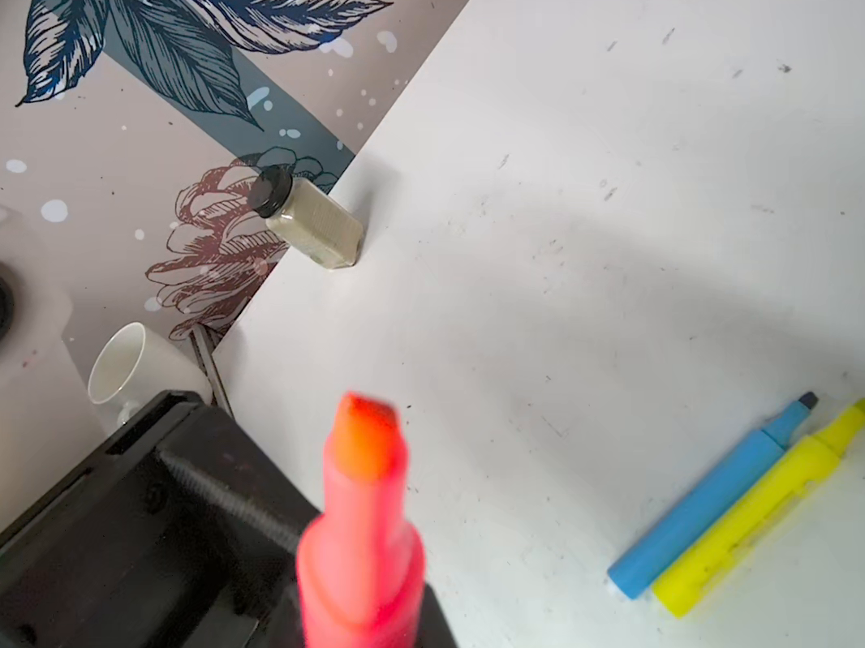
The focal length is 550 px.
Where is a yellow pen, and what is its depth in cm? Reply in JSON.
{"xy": [811, 459], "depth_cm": 22.9}
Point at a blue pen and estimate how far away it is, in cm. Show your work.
Position in the image: (746, 462)
Endpoints: (618, 588), (815, 396)
Size in the image = sqrt((815 - 618)^2 + (588 - 396)^2) = 275 px
Real size: about 11.8 cm
Depth = focal length * real size / size in the image = 550 * 11.8 / 275 = 23.6 cm
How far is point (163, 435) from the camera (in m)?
0.151
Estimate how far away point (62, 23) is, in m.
0.483
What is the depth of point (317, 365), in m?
0.489
